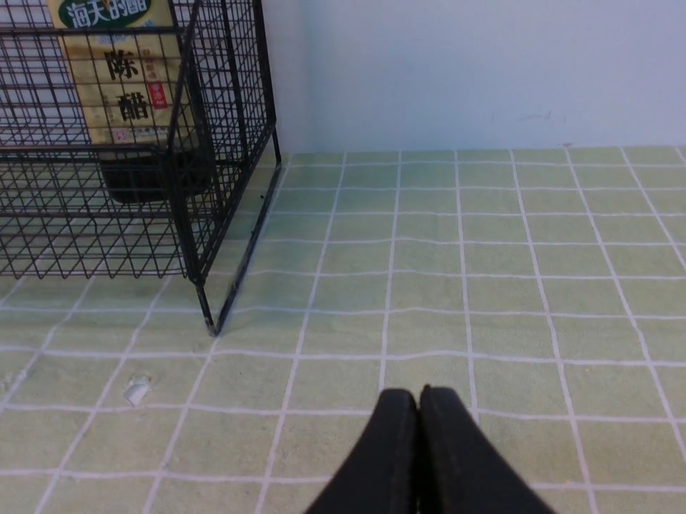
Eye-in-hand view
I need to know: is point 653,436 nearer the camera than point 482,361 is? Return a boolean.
True

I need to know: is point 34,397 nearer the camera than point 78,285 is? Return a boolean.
True

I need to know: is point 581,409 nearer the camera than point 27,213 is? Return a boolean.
True

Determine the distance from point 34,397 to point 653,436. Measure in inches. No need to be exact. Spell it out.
Thirteen inches

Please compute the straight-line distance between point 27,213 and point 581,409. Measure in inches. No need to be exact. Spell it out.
Fifteen inches

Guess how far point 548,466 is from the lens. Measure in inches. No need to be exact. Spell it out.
Twelve inches

